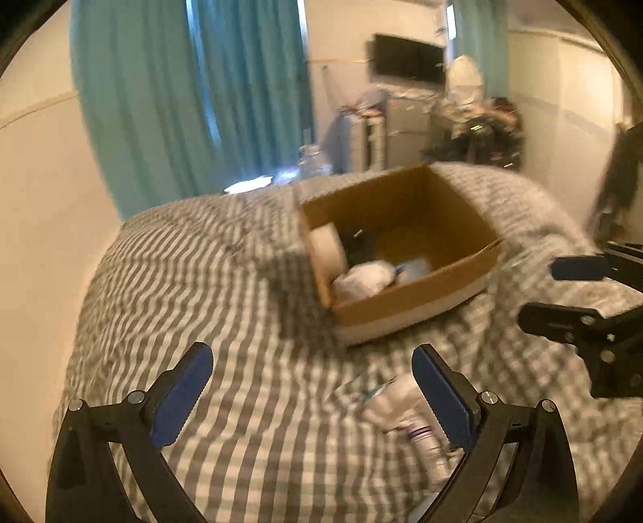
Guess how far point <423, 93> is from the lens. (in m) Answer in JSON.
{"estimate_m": 1.693}

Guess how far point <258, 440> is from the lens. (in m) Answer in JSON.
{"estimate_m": 0.161}

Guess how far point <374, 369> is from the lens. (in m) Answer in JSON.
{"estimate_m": 0.246}

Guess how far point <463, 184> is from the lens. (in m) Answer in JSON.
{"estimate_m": 0.405}

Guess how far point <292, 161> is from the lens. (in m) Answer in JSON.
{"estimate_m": 2.092}

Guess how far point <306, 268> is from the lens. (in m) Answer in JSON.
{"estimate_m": 0.377}

